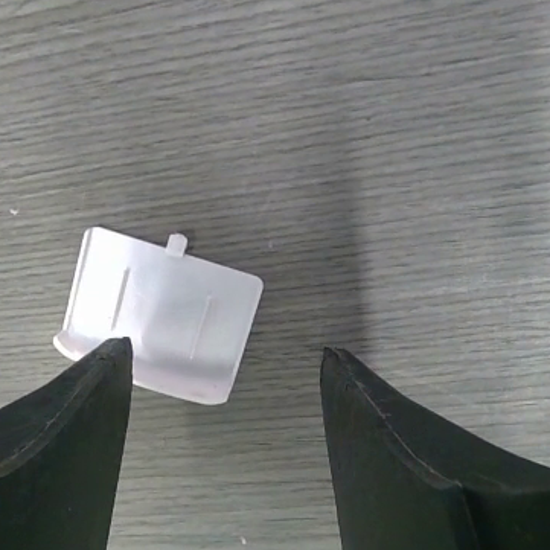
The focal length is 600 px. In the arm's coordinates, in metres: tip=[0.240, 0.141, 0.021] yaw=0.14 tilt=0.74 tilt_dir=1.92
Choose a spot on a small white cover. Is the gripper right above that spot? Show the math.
Small white cover: at (160, 322)
Going straight down, the gripper lands at: (230, 350)
Gap right in the picture: about -0.018 m
Gap up in the picture: about 0.008 m
Picture right, in the arm's axes = (cos(yaw), sin(yaw)) = (cos(0.14), sin(0.14)) = (0.990, 0.140)
Picture up, in the arm's axes = (-sin(yaw), cos(yaw)) = (-0.140, 0.990)
Move = gap right * picture right + gap up * picture up = -0.018 * (0.990, 0.140) + 0.008 * (-0.140, 0.990) = (-0.019, 0.005) m
Goal = tip + move = (0.240, 0.141) + (-0.019, 0.005) = (0.221, 0.146) m
Distance to move = sqrt((-0.019)^2 + 0.005^2) = 0.01965 m
Lined up (within 0.02 m)? 0.01965 < 0.02, so yes
